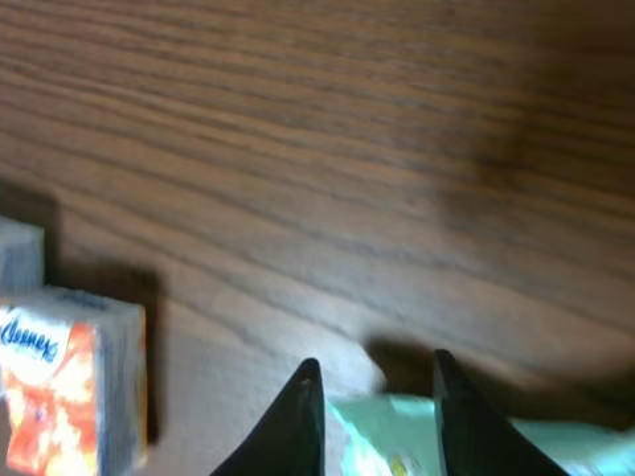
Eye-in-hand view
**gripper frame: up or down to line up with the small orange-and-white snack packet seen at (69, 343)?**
Shift down.

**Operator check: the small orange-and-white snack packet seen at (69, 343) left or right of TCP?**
Easy: left.

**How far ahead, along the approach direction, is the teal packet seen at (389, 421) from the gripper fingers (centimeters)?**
About 3.1 centimeters.

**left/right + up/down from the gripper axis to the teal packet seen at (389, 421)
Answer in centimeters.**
Move the gripper 0.7 centimeters to the right and 4.2 centimeters down.

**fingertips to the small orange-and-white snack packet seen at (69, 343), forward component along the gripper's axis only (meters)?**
0.049 meters in the pointing direction.

